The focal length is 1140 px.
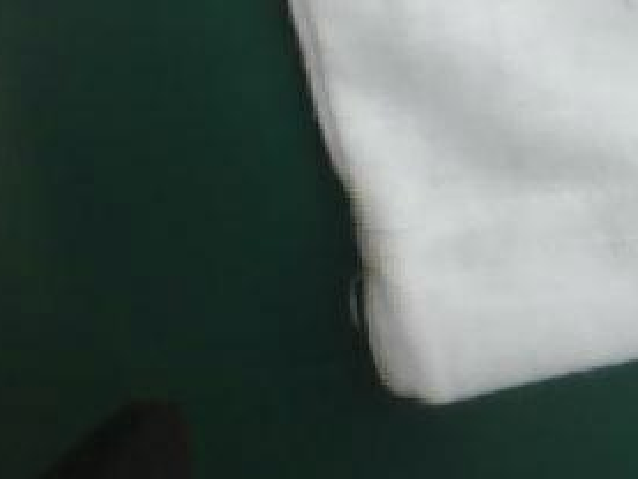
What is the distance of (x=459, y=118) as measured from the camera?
0.14 meters

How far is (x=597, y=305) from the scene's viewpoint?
15.1cm

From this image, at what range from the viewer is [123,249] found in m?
0.15

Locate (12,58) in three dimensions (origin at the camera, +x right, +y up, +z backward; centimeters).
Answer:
(-3.5, 2.1, -13.8)

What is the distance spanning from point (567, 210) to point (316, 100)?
3.6 centimetres

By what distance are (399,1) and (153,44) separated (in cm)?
3.0

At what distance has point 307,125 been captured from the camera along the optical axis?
142 millimetres

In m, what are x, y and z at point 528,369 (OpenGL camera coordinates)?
(0.028, -0.018, -0.154)

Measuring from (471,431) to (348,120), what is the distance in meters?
0.05

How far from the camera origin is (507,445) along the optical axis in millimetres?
161

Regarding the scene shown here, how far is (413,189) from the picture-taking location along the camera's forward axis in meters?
0.14

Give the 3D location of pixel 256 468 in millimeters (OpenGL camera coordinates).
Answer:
(-8, -31, -161)

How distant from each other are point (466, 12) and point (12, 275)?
0.07 m

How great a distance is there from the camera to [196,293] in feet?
0.49

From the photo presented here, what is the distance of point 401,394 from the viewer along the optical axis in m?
0.15

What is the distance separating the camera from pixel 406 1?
13.5 cm

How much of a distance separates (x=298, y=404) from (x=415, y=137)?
0.135ft
